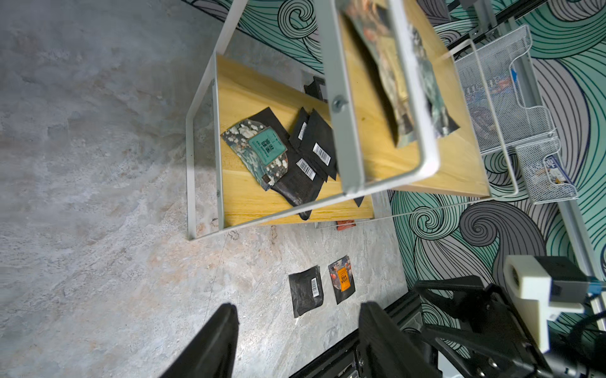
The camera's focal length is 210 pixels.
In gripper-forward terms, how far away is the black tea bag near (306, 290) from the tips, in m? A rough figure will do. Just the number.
0.26

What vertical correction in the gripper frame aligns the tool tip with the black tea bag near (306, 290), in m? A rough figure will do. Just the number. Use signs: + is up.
-0.30

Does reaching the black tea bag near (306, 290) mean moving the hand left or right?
right

